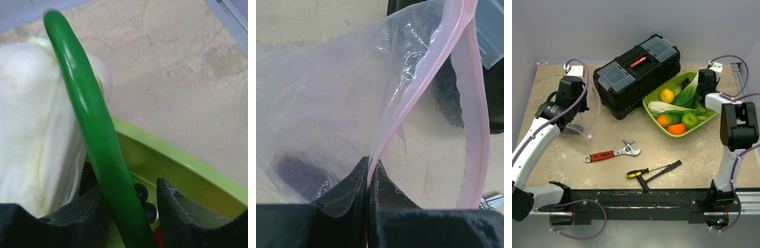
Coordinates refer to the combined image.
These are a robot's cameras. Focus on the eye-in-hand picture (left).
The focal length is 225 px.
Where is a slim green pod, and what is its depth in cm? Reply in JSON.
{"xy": [90, 118], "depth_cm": 9.1}
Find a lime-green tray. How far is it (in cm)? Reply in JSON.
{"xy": [203, 165], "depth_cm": 13.7}
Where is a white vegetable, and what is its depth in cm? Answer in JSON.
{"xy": [28, 124], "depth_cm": 9.6}
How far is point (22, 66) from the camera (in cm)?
8.9
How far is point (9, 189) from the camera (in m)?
0.105
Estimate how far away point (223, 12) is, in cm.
30.6
